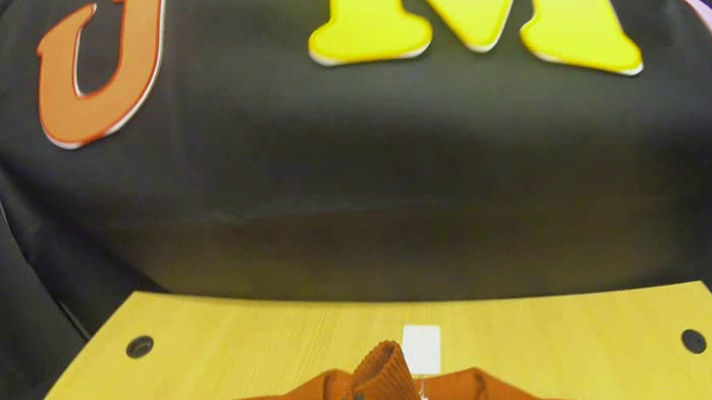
Prompt: farther from camera: the table seen at (270, 348) or pixel (228, 317)?
Response: pixel (228, 317)

Prompt: farther from camera: pixel (141, 270) or pixel (192, 397)?
Response: pixel (141, 270)

Prompt: farther from camera: pixel (375, 321) or pixel (500, 201)?
Response: pixel (375, 321)

Prompt: farther from camera: pixel (591, 171) or pixel (439, 267)?
Response: pixel (439, 267)

Prompt: how far away is pixel (228, 317) from pixel (500, 201)
I need it in millimetres. Just the number.
Response: 431

Prompt: how far the table seen at (270, 348) from pixel (375, 321)
I need it in millimetres. Just the number.
Response: 152

